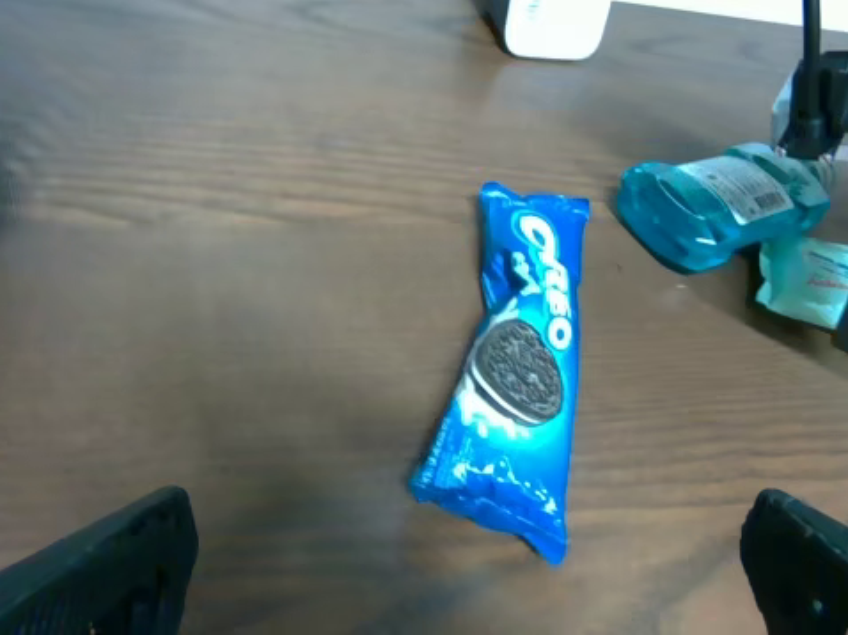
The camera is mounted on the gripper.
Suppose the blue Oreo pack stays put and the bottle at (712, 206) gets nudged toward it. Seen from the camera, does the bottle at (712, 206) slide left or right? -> left
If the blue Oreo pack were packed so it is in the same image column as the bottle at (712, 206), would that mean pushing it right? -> yes
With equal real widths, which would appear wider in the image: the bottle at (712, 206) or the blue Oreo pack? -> the blue Oreo pack
